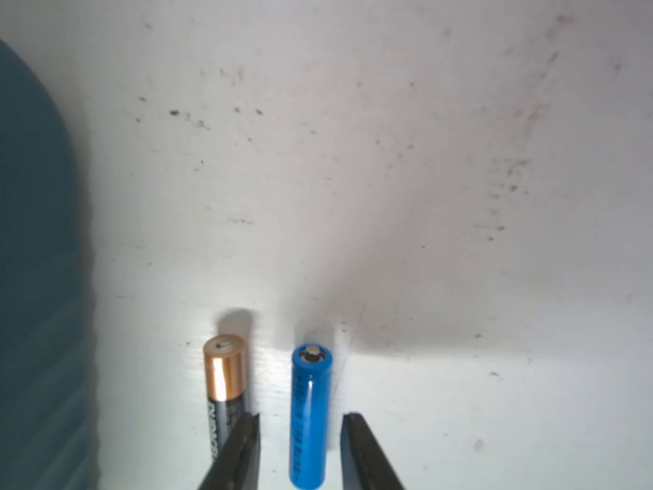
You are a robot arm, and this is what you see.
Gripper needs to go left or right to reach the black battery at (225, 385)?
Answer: left
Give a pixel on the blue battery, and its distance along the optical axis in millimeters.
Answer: (309, 420), 106 millimeters
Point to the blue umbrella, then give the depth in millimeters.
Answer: can't see any blue umbrella
